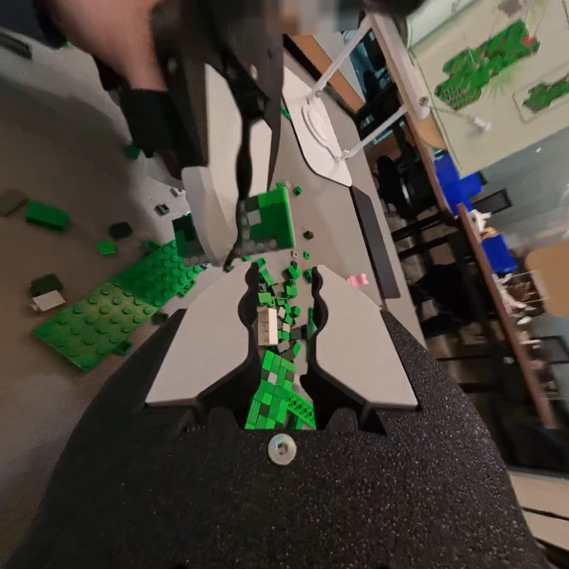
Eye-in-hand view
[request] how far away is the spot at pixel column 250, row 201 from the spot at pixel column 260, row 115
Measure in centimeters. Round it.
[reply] 6 cm
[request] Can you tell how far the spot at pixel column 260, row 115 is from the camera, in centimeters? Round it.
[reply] 15 cm
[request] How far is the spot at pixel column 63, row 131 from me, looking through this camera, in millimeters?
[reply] 158 mm
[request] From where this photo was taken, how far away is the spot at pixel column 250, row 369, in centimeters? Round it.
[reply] 7 cm
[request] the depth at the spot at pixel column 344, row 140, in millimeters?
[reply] 573 mm
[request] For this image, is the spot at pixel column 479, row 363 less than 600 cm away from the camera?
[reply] yes
